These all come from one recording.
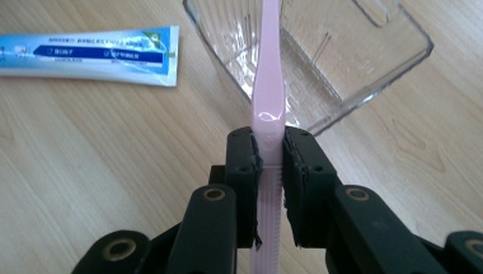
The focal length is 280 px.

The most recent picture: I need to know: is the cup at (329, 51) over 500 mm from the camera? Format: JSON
{"estimate": false}
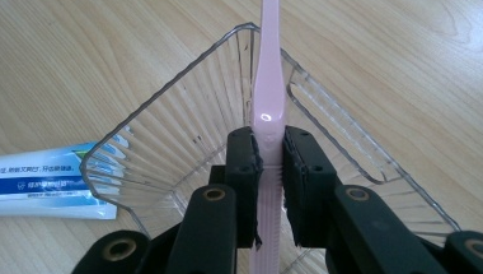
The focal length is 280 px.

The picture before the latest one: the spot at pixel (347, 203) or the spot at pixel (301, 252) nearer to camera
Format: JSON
{"estimate": "spot at pixel (347, 203)"}
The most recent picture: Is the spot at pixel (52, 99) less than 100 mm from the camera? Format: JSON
{"estimate": false}
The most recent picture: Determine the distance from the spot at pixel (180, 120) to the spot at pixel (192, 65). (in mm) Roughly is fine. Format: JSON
{"estimate_mm": 35}
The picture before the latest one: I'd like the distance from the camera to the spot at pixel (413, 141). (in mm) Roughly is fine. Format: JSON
{"estimate_mm": 243}
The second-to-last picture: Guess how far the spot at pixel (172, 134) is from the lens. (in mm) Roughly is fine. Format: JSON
{"estimate_mm": 256}
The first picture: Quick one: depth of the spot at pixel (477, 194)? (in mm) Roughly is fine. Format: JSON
{"estimate_mm": 234}
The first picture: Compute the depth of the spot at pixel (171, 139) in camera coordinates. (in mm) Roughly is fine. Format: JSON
{"estimate_mm": 256}
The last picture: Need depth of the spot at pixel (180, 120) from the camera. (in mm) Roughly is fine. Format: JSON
{"estimate_mm": 136}
